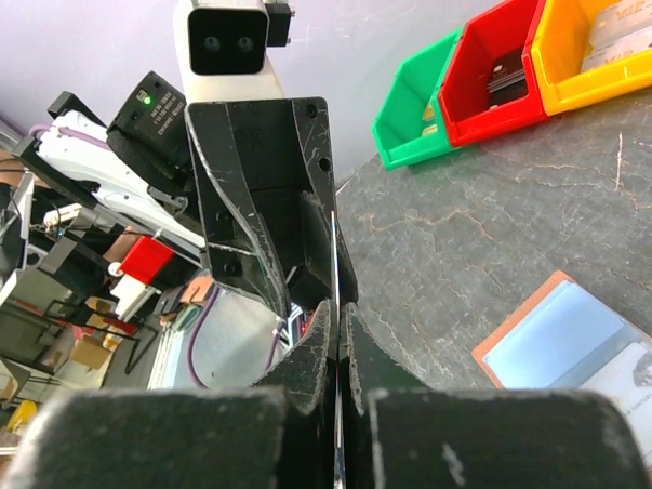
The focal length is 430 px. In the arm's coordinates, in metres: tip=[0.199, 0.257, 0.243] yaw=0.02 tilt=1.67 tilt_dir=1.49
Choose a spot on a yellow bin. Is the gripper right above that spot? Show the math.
Yellow bin: pixel (560, 48)
Spot straight below the gripper: (581, 485)
Error right in the image ≈ 0.164 m (measured in the arm's xy plane; from this camera angle, the point appears left of the landing spot)
Error up in the image ≈ 0.376 m
Image right, in the arm's axes = (cos(yaw), sin(yaw)) = (cos(0.02), sin(0.02)) = (1.000, 0.020)
Image up, in the arm's axes = (-sin(yaw), cos(yaw)) = (-0.020, 1.000)
Move = error right · image right + error up · image up = 0.164 · (1.000, 0.020) + 0.376 · (-0.020, 1.000) = (0.156, 0.379) m
Goal = tip + move = (0.199, 0.257) + (0.156, 0.379) = (0.355, 0.636) m
Length of the move = √(0.156² + 0.379²) = 0.410 m
Lined up (within 0.02 m)? 0.410 ≥ 0.02, so no
